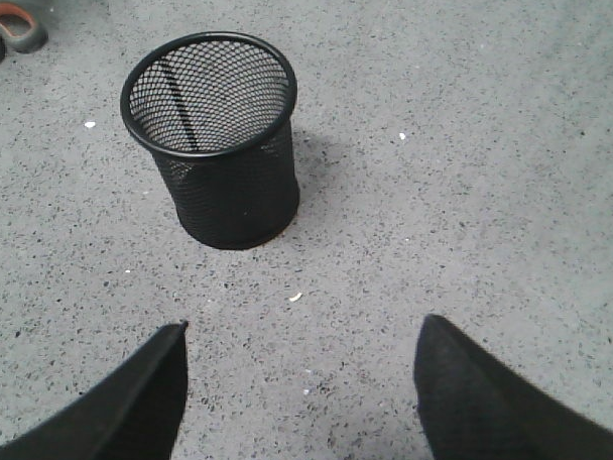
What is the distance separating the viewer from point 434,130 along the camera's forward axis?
35.5cm

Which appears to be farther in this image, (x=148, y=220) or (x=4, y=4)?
(x=4, y=4)

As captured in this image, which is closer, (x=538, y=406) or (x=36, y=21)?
(x=538, y=406)

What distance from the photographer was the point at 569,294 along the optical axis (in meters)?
0.289

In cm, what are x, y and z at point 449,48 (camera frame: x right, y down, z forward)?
(11.5, -14.6, 39.8)

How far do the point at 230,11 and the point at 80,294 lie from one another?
275 millimetres

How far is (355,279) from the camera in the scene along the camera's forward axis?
0.298m

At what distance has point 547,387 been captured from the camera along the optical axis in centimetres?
26.3

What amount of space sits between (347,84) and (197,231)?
0.171 m

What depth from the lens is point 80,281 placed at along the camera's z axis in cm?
30.3

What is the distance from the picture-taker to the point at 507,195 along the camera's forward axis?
1.066 feet

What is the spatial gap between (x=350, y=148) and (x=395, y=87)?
70 millimetres

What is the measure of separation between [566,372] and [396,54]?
0.856ft

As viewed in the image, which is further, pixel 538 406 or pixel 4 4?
pixel 4 4

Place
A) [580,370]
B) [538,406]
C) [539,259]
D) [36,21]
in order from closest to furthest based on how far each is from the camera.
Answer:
[538,406]
[580,370]
[539,259]
[36,21]

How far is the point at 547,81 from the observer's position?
376 mm

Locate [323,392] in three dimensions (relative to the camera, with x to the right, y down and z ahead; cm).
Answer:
(0.9, 8.7, 26.6)

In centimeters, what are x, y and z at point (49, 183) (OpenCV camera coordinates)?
(-17.7, -3.2, 34.1)

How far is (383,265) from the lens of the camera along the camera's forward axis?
30.2 cm

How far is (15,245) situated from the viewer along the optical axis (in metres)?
0.317

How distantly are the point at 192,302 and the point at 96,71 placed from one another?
22.4 cm

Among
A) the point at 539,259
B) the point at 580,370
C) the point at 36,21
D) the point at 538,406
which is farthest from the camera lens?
the point at 36,21

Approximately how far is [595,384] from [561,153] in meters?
0.155
